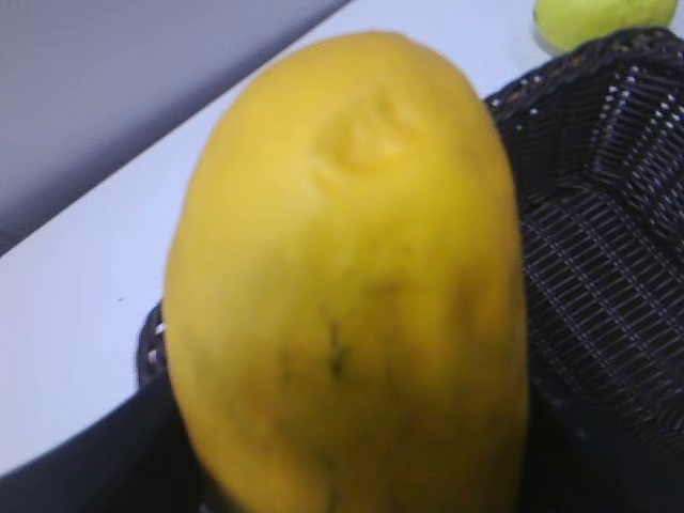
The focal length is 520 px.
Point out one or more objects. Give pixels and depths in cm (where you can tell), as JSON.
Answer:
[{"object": "black basket", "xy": [599, 245], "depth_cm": 28.6}, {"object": "mango", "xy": [353, 289]}]

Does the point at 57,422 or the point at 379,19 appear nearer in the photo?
the point at 57,422

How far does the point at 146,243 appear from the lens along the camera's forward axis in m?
0.337

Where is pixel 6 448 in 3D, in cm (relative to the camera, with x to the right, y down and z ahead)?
(-20.0, 12.2, 31.2)

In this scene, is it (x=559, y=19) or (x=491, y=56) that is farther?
(x=491, y=56)

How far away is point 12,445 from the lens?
31.2 cm

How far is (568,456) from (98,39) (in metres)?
0.354

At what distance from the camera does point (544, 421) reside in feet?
0.287

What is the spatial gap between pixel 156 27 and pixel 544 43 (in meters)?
0.242

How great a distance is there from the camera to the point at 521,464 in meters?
0.095

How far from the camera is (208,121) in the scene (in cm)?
35.4

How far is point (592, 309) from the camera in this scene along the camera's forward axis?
27.8 centimetres

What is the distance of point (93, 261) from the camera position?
1.113 ft

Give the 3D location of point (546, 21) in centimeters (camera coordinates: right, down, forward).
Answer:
(11.6, -12.6, 30.4)

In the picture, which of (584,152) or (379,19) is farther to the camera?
(379,19)

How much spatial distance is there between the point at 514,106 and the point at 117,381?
268 mm

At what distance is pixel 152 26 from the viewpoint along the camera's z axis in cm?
33.5

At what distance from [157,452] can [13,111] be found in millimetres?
346
